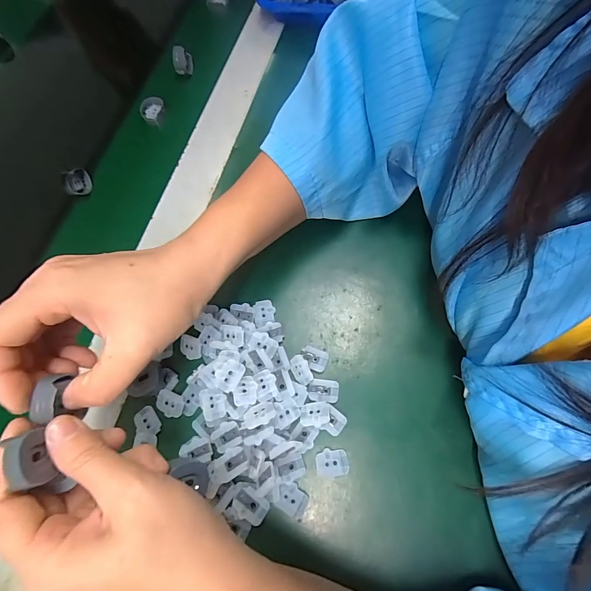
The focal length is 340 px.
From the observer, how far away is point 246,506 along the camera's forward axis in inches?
8.46

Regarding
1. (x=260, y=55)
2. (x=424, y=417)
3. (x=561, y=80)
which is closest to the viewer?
(x=561, y=80)

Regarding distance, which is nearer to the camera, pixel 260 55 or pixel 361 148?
pixel 361 148

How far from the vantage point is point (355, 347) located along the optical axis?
0.852 feet

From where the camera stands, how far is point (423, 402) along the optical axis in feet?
0.792

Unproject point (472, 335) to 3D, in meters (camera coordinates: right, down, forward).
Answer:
(0.109, 0.024, 0.207)

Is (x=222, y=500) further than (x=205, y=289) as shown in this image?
Yes

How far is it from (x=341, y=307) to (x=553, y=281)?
0.139m

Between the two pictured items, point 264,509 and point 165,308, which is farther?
point 264,509

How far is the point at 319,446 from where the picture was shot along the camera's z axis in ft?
0.772

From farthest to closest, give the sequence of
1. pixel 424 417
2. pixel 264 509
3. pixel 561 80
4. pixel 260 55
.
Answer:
1. pixel 260 55
2. pixel 424 417
3. pixel 264 509
4. pixel 561 80

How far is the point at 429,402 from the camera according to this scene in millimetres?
241

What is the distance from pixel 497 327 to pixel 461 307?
0.026 metres

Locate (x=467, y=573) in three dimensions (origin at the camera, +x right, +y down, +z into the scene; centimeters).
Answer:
(10.4, 16.8, 20.4)

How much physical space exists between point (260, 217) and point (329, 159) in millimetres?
65

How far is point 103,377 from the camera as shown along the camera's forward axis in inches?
6.65

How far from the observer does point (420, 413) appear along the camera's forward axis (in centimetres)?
23.9

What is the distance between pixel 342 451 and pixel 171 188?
10.95 inches

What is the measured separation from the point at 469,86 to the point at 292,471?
26.0 centimetres

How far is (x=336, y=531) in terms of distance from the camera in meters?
0.217

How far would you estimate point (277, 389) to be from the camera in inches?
9.41

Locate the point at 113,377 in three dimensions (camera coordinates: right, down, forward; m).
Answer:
(-0.092, 0.042, 0.170)

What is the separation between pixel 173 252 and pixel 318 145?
0.392 feet
